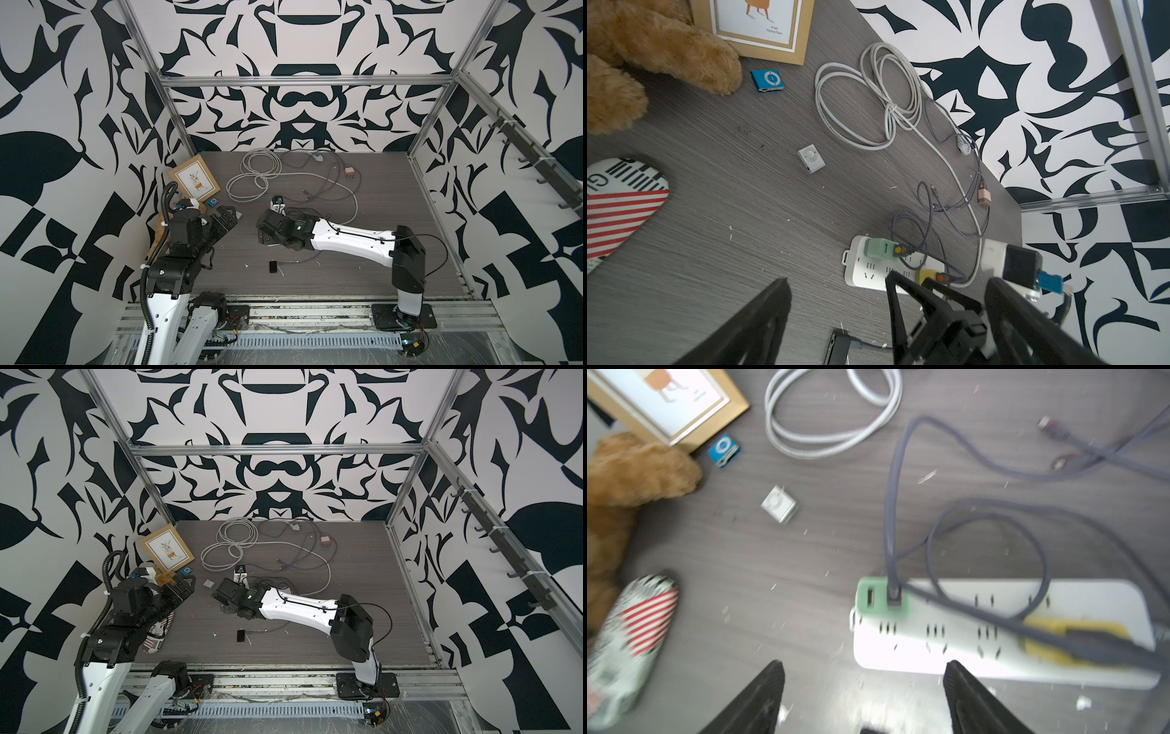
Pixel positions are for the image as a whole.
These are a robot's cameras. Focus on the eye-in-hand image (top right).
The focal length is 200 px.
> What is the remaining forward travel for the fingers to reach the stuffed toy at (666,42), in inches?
Approximately 7.0 in.
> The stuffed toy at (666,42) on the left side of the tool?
Yes.
